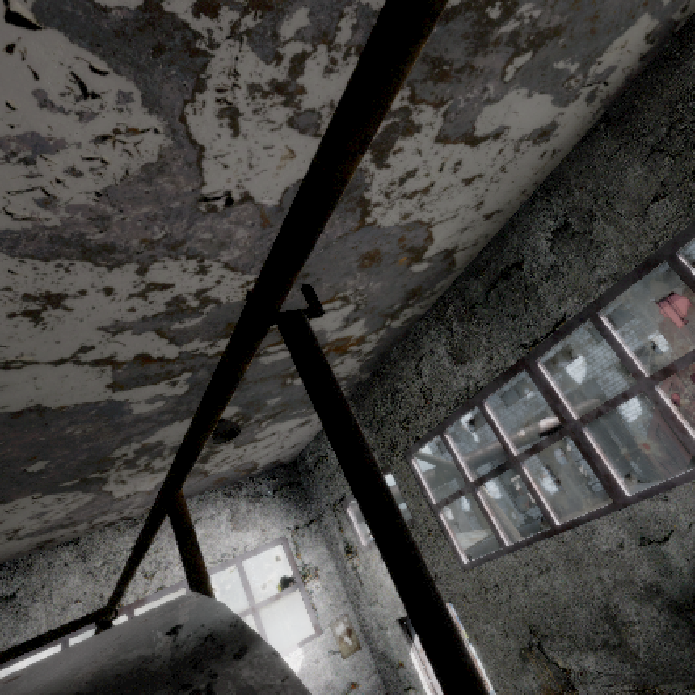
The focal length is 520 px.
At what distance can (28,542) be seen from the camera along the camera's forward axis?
11207 mm

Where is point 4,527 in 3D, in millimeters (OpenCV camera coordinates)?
(-6286, 3233, 9850)

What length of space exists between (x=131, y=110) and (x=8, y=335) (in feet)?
9.52

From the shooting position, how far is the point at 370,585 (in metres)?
13.3

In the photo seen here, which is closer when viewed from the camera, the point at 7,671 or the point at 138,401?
the point at 138,401

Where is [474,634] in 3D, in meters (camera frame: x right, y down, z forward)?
(2.45, 5.47, 10.53)

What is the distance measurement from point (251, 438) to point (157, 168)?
849 centimetres

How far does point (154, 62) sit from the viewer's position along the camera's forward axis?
340 centimetres

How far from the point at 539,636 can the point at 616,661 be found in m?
1.37

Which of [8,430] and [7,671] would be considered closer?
[8,430]

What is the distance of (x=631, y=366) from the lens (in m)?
6.97

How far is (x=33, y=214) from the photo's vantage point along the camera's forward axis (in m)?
4.08

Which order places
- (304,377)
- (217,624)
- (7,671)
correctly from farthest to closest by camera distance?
(7,671), (304,377), (217,624)

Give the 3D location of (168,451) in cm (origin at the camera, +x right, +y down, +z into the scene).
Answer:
(-345, 195, 1025)

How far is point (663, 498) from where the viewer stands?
6968 mm

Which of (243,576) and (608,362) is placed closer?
(243,576)

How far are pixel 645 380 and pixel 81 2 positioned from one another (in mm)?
7213

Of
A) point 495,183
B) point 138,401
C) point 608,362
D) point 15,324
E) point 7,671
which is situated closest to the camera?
point 15,324

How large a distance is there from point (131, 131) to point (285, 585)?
1466 centimetres

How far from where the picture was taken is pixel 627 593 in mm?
7679

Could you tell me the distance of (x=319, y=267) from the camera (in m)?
6.73

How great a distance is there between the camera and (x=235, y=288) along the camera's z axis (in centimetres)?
629

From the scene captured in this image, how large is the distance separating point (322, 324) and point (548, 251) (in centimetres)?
362
